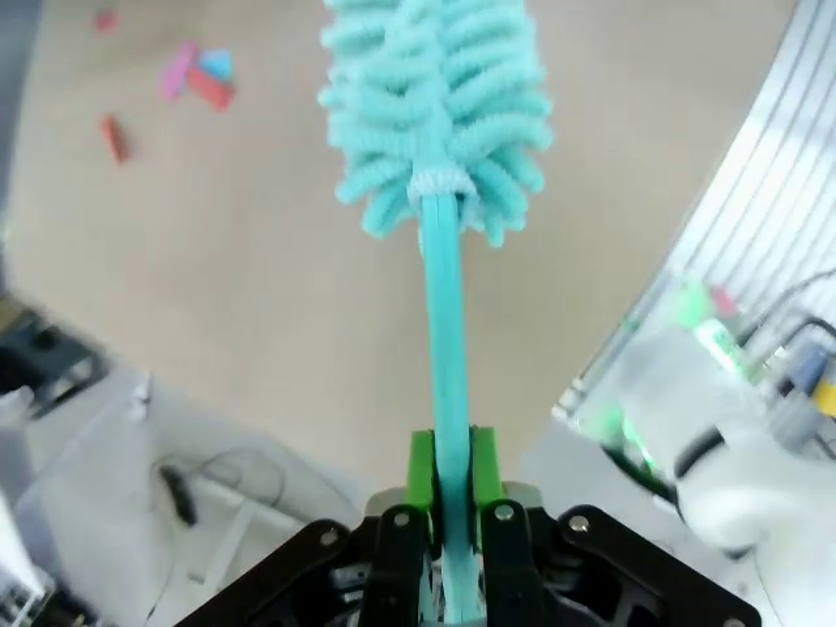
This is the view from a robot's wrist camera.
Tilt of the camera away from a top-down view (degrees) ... 25
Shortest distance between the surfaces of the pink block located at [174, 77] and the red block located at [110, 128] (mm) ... 58
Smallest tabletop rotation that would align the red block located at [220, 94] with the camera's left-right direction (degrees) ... 34
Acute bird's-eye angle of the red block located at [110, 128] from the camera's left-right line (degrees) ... 61
